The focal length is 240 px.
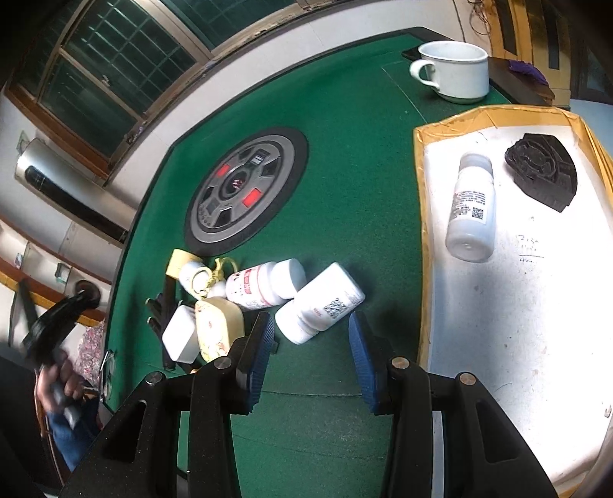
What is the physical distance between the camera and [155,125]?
1099 mm

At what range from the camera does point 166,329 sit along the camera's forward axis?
200 mm

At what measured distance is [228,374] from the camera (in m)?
0.072

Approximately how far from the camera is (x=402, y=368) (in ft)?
0.237

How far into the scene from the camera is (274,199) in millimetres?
255

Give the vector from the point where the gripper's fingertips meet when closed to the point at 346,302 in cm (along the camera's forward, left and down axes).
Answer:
(1.5, -2.4, -1.0)

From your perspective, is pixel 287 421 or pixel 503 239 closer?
pixel 503 239

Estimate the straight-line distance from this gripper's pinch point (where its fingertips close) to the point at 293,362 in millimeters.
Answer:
60

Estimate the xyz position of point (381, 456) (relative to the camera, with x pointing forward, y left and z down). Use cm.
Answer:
(11.0, -5.0, 13.1)

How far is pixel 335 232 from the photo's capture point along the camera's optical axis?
0.658 feet

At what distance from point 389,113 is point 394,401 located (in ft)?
0.950

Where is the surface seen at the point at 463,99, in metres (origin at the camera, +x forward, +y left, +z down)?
(0.177, -0.178, -0.183)

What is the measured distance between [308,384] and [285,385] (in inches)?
0.78

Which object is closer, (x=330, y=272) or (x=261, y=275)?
(x=330, y=272)

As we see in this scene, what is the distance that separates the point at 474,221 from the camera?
0.115 metres

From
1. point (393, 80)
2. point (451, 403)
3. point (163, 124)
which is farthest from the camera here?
point (163, 124)

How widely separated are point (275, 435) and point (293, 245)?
0.552ft

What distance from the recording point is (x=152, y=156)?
1.282 m

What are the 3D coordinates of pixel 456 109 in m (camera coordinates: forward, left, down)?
(0.189, -0.173, -0.173)

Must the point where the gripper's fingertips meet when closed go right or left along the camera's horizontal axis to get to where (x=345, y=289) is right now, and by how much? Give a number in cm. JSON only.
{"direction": "right", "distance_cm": 2.3}

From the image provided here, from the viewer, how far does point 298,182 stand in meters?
0.250

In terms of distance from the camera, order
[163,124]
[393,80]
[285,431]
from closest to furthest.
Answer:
[285,431] < [393,80] < [163,124]

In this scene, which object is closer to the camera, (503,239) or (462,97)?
(503,239)

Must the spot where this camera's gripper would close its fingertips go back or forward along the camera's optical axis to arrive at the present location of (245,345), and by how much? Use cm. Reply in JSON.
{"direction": "back", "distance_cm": 3.9}

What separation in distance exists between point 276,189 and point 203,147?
344mm

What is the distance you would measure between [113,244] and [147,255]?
1649 millimetres

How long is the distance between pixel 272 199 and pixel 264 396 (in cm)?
20.1
